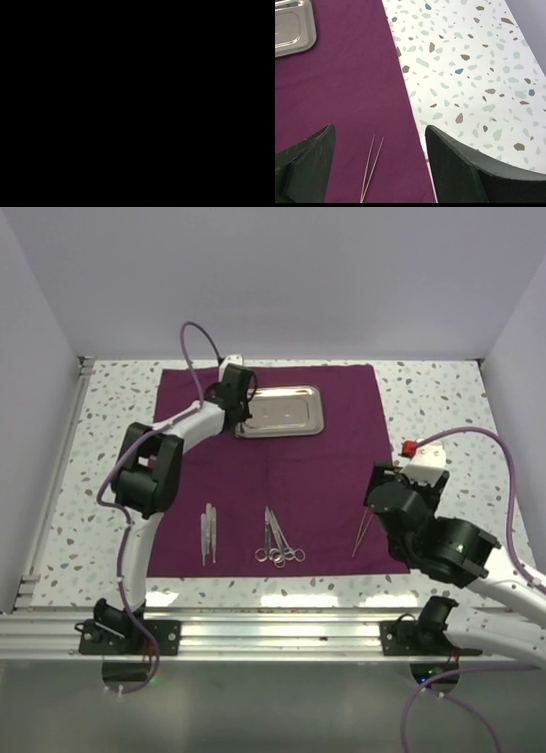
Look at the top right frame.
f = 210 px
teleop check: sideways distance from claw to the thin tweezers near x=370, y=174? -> left: 0.017 metres
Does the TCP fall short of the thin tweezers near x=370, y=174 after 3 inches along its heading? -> no
